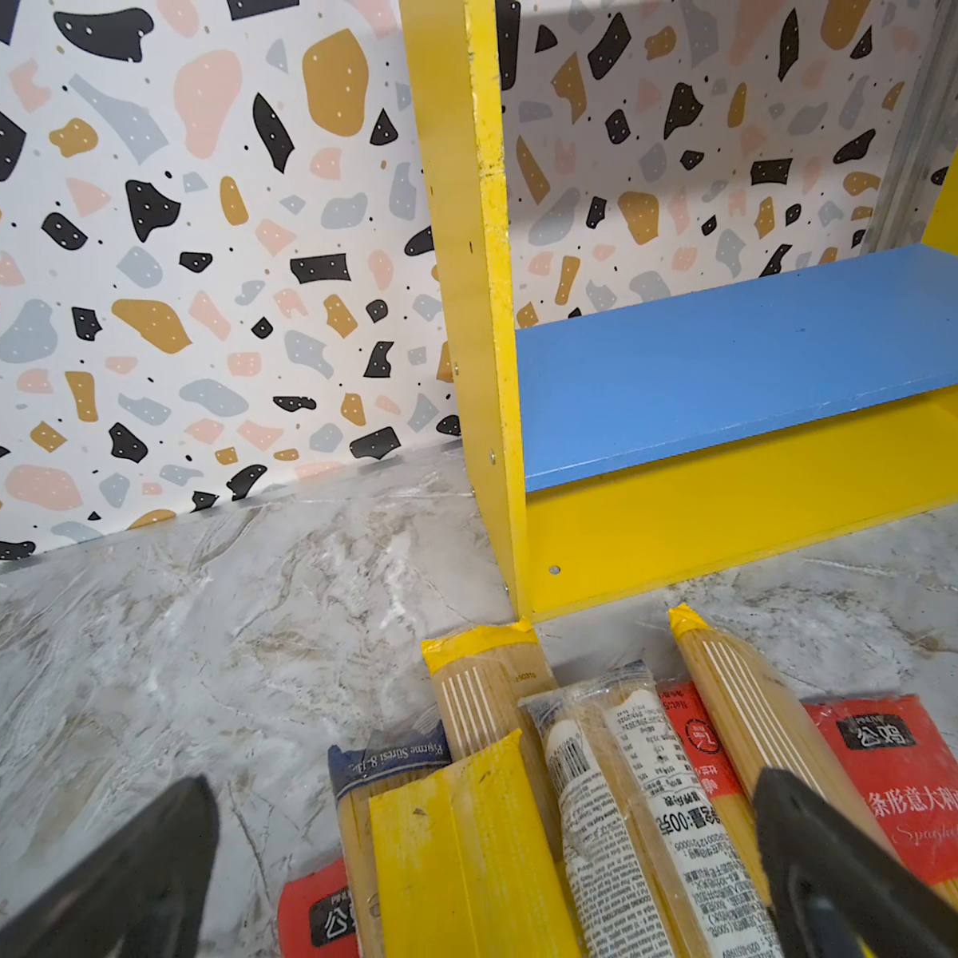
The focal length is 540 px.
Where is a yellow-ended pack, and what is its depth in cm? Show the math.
Location: (469, 886)
Edge pixels: (379, 891), (547, 844)
Size in pixels = sqrt((547 - 379)**2 + (891 - 844)**2) = 174 px
Physical size ~ 8.3 cm
Distance = focal length * physical size / size in pixels = 540 * 8.3 / 174 = 25.8 cm
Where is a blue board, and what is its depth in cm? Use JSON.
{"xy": [655, 381], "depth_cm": 41.1}
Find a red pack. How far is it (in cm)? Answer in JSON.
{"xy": [884, 740], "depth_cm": 32.1}
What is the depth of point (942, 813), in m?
0.291
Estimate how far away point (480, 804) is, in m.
0.276
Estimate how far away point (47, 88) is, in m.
0.390
